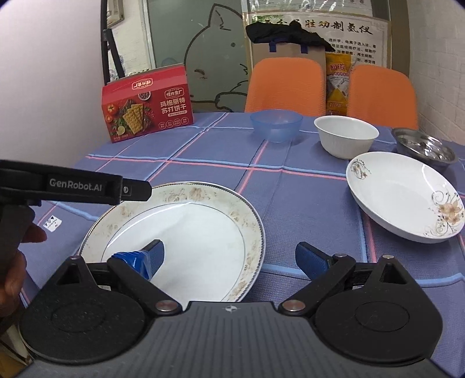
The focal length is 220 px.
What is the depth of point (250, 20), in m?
1.089
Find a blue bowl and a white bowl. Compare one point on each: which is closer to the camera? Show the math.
Blue bowl: at (273, 125), depth ≈ 35.3 cm
White bowl: at (338, 139), depth ≈ 28.9 cm
Compare the depths: 28.9 < 35.3
Closer: white bowl
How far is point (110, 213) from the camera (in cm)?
19.4
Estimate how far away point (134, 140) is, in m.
0.491
